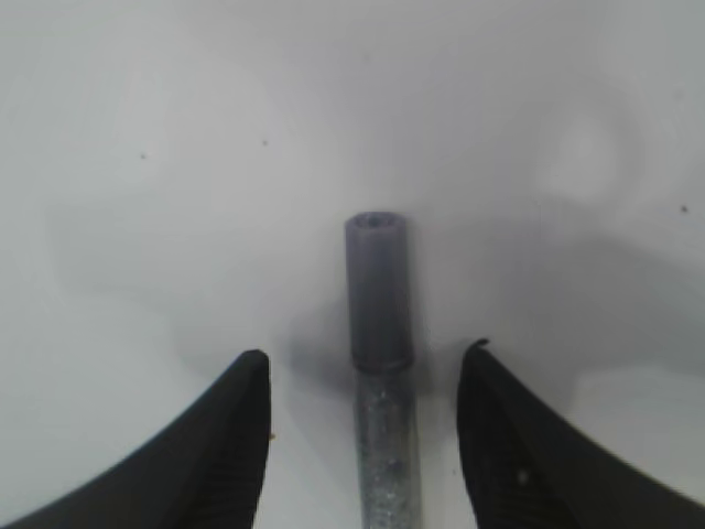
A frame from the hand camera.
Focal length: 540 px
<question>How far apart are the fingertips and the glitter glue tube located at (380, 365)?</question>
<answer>About 13 millimetres</answer>
